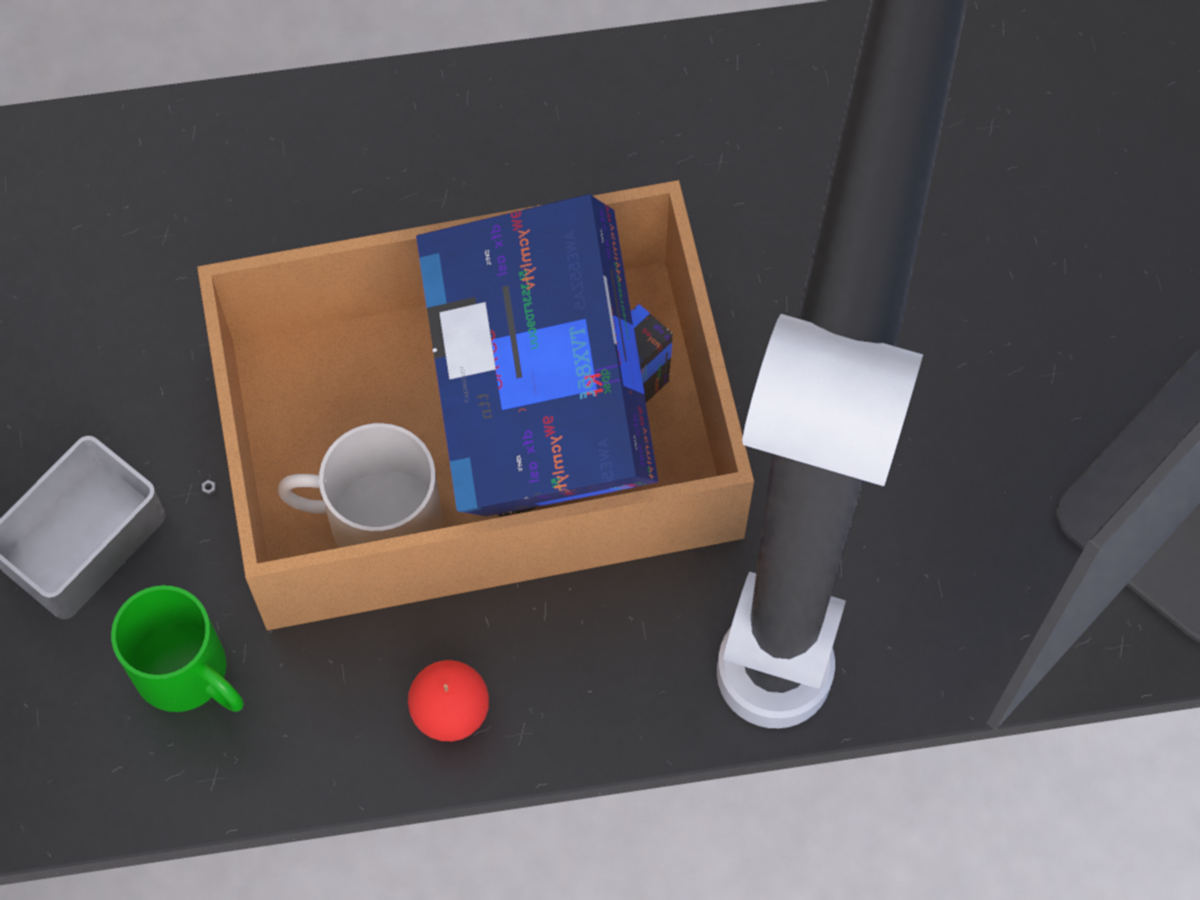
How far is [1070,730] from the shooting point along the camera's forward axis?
2490mm

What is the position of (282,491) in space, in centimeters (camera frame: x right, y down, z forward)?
(-24.3, 3.2, 177.7)

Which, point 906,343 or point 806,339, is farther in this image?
point 906,343

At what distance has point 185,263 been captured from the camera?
1926mm

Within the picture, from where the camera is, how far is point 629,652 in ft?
5.89

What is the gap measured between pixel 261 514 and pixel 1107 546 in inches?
29.22

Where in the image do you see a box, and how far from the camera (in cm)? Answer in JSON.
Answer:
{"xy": [536, 357], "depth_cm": 168.9}

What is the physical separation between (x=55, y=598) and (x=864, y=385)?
0.85 meters

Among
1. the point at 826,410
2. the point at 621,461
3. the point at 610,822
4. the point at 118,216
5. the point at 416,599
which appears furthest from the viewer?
the point at 610,822

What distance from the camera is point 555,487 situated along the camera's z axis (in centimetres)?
167.5

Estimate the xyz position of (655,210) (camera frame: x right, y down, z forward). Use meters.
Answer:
(0.044, -0.190, 1.839)

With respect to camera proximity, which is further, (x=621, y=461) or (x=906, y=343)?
(x=906, y=343)

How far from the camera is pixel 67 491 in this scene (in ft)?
6.04

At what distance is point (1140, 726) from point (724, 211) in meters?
0.88

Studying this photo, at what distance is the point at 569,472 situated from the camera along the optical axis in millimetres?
1673

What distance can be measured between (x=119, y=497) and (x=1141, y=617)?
809 mm

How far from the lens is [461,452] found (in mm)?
1699

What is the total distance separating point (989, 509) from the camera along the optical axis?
1844 millimetres
